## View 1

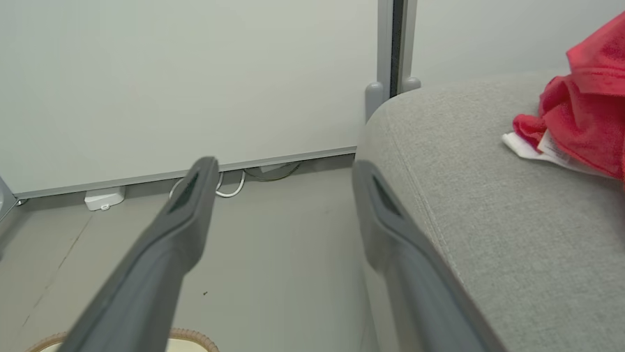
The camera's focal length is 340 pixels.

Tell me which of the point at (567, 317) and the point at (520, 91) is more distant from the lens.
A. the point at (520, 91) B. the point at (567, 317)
A. the point at (520, 91)

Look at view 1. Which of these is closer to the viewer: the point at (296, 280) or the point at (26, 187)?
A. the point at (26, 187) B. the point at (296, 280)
B. the point at (296, 280)

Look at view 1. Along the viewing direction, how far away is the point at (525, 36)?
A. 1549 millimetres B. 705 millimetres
B. 705 millimetres

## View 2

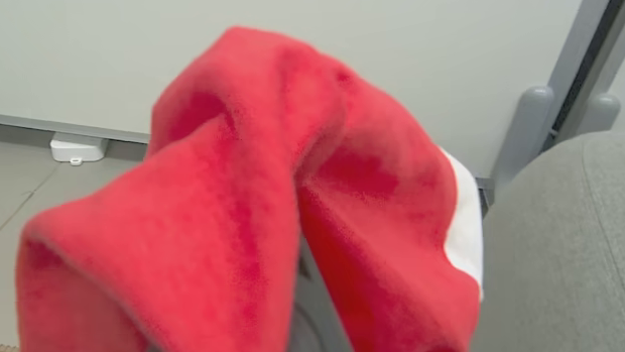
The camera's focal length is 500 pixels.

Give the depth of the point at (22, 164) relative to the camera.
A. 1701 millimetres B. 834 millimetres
B. 834 millimetres

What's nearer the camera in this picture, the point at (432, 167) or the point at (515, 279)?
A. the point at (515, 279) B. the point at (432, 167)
B. the point at (432, 167)

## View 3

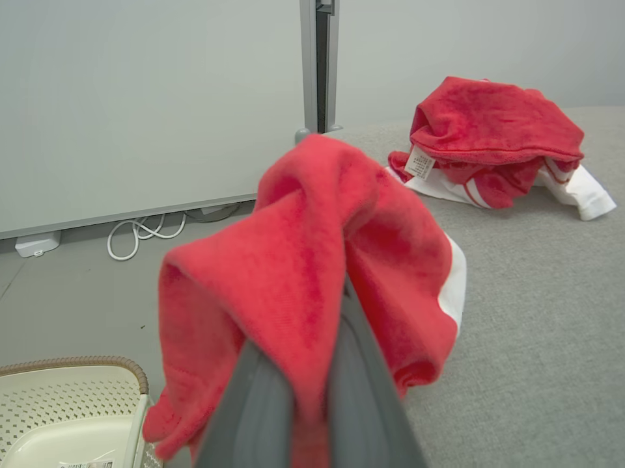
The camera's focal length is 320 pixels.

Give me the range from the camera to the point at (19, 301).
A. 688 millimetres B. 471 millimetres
A. 688 millimetres

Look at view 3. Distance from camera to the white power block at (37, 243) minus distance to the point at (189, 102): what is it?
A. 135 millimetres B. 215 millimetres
A. 135 millimetres

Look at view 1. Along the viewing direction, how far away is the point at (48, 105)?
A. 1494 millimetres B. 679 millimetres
B. 679 millimetres

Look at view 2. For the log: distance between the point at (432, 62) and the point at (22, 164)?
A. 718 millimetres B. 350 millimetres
A. 718 millimetres

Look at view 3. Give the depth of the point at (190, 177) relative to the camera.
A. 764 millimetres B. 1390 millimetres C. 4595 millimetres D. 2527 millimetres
A. 764 millimetres

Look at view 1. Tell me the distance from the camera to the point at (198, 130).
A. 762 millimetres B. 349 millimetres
A. 762 millimetres

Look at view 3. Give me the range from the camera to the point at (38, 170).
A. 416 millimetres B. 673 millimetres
B. 673 millimetres

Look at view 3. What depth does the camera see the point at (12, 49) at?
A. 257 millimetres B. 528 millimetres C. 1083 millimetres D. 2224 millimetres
B. 528 millimetres

